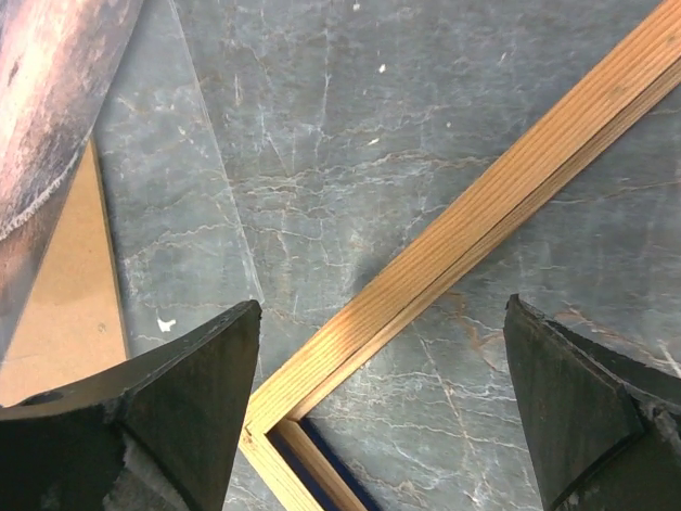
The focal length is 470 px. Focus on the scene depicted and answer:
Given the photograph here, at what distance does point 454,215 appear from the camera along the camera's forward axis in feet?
0.503

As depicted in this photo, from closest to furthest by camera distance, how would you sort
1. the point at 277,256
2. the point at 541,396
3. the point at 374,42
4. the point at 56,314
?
the point at 541,396, the point at 374,42, the point at 277,256, the point at 56,314

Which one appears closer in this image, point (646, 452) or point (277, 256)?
point (646, 452)

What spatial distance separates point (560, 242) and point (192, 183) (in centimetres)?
15.8

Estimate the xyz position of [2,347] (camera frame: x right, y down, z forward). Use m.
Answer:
(-0.187, 0.051, 0.278)

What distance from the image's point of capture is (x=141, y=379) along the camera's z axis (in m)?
0.088

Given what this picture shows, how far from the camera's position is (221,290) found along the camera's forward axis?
0.218 m

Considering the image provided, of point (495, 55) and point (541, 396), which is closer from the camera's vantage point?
point (541, 396)

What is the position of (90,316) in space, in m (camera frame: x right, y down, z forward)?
(-0.125, 0.031, 0.247)

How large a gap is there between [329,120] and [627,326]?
134 millimetres

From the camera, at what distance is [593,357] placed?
90 millimetres

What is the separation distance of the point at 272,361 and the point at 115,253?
0.324 ft

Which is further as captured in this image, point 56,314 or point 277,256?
point 56,314

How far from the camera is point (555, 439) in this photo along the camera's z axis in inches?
3.92

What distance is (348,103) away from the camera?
18.4 centimetres

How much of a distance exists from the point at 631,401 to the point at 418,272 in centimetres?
9.5

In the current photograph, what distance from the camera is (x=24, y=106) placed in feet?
0.822

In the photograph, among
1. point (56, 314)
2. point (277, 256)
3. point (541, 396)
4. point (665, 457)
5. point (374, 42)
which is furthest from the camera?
point (56, 314)

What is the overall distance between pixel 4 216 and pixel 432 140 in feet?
0.764

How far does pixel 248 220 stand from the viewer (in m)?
0.208

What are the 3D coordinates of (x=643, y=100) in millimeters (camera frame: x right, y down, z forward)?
(94, -48, 136)

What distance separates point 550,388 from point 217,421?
3.07 inches

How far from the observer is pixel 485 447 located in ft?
0.572
